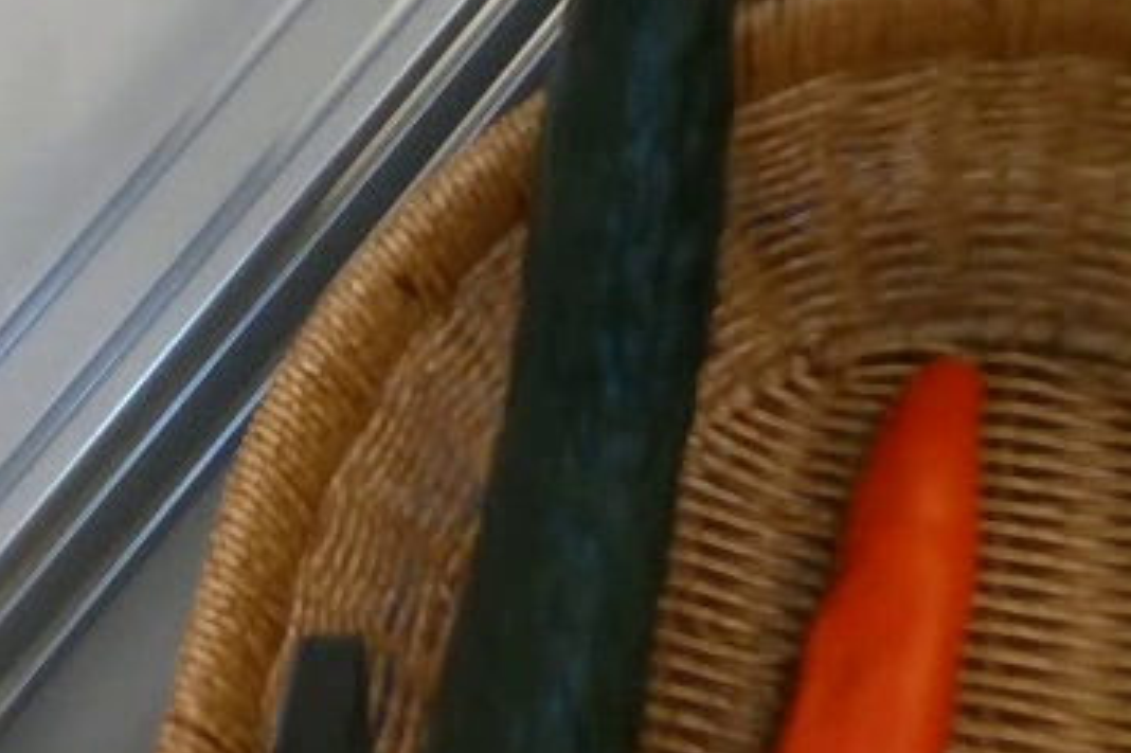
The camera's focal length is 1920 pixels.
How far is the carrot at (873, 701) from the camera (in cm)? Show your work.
Real size ≈ 2.7 cm
Edge pixels: (801, 676), (948, 727)
Apparent size = √((948 - 801)² + (727 - 676)²) = 156 px
Distance from the camera = focal length · real size / apparent size = 1920 · 2.7 / 156 = 33.2 cm
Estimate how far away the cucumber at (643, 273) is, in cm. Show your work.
Real size ≈ 3.4 cm
Edge pixels: (526, 253), (714, 285)
Apparent size = √((714 - 526)² + (285 - 253)²) = 191 px
Distance from the camera = focal length · real size / apparent size = 1920 · 3.4 / 191 = 34.2 cm
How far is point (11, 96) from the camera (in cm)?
51.2
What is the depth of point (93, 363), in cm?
50.8
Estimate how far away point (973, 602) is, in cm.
37.2
